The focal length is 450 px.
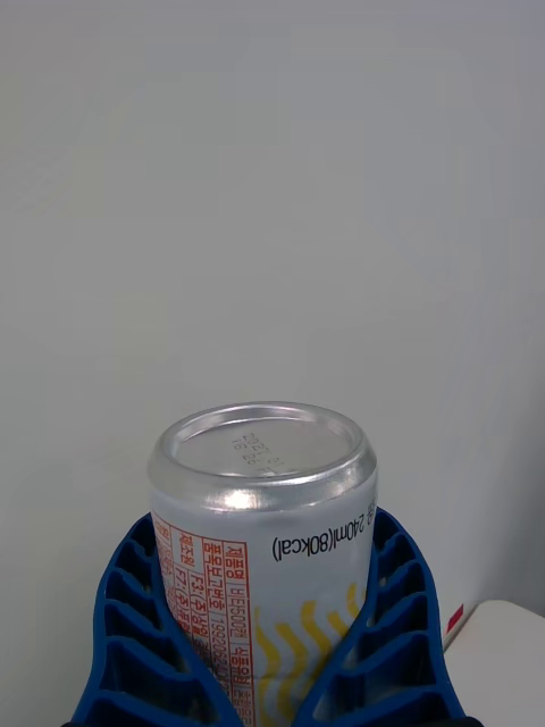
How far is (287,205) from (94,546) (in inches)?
7.62

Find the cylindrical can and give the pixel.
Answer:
[258,534]

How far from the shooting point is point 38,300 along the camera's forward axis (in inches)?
6.53

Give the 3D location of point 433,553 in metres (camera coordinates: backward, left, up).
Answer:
(-0.434, -0.159, -0.184)

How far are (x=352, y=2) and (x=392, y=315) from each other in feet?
0.62

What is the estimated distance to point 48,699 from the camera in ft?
0.62

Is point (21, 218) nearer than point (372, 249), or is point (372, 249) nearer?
point (21, 218)

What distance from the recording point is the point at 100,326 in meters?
0.18

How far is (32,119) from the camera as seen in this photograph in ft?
0.51

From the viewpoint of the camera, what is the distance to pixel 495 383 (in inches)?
18.53

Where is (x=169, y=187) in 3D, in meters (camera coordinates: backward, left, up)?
(-0.195, 0.044, 0.078)

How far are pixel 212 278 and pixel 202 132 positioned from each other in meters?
0.07

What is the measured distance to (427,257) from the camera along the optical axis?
0.35m

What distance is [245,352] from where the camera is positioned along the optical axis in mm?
237

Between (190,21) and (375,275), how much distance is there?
0.18 m

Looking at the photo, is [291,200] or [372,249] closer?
[291,200]

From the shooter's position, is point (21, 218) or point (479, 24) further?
point (479, 24)

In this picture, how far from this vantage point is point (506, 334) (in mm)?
469
